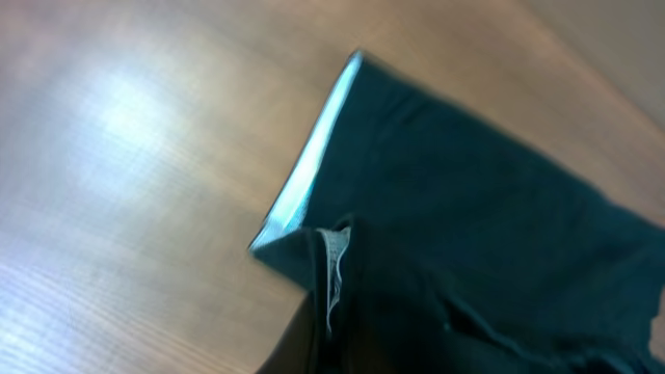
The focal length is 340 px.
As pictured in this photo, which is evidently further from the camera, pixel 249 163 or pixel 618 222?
pixel 618 222

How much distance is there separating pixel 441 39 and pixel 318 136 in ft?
0.60

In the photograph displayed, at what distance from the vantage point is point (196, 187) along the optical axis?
287mm

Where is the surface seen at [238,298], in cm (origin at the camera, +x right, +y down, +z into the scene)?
(-8.2, 9.6, 29.1)

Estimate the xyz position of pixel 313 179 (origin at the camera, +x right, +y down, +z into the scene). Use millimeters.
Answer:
(-19, -8, 319)

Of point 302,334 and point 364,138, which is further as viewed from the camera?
point 364,138

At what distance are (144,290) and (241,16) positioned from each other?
25.3cm

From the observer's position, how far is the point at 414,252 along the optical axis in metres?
0.35

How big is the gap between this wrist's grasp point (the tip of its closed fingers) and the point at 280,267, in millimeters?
217

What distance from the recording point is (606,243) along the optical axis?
424 mm

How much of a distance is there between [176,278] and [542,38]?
491 mm

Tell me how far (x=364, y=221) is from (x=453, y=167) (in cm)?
11.7

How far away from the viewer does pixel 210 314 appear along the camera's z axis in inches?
11.17

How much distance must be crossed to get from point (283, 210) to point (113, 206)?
5.36 inches

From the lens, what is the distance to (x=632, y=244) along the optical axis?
0.43m

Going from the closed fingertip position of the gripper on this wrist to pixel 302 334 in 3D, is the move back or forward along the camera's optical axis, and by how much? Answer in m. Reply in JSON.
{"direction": "back", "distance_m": 0.027}

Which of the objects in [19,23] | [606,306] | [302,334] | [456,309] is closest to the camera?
[302,334]

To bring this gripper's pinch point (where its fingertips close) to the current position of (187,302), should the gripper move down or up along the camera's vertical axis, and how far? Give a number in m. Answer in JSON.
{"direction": "down", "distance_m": 0.062}

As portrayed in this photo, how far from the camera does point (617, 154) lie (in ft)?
1.46

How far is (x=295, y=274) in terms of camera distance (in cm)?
30.6

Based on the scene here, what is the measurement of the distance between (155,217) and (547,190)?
42.2 cm

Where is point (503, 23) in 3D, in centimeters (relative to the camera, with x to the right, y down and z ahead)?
(20.3, -19.7, 40.0)

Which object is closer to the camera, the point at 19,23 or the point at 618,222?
the point at 19,23

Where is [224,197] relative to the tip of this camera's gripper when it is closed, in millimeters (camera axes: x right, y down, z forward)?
(-94, -25, 198)

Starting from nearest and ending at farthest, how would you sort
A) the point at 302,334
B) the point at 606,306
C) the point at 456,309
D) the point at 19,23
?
the point at 302,334 < the point at 19,23 < the point at 456,309 < the point at 606,306

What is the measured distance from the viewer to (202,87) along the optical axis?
294 millimetres

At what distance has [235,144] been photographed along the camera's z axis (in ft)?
0.98
